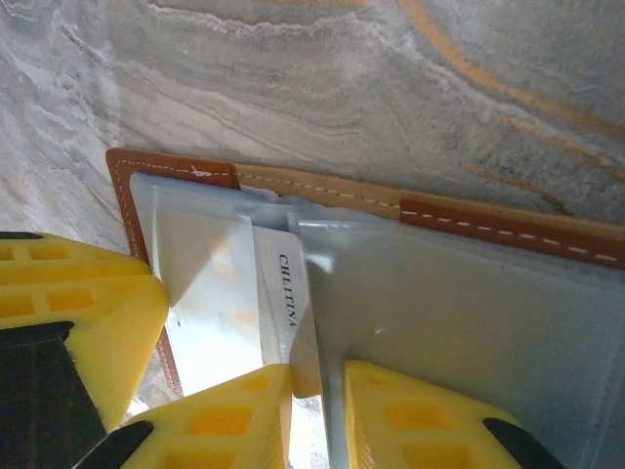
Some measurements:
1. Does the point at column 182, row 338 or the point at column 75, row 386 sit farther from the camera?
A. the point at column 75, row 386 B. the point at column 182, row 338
B. the point at column 182, row 338
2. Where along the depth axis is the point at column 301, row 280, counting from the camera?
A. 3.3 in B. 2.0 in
A. 3.3 in
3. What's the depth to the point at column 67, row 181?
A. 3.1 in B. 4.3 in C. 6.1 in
C. 6.1 in
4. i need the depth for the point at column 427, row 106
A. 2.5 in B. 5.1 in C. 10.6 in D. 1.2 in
A. 2.5 in
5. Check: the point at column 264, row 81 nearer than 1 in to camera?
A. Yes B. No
B. No
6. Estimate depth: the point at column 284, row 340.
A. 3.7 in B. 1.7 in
A. 3.7 in
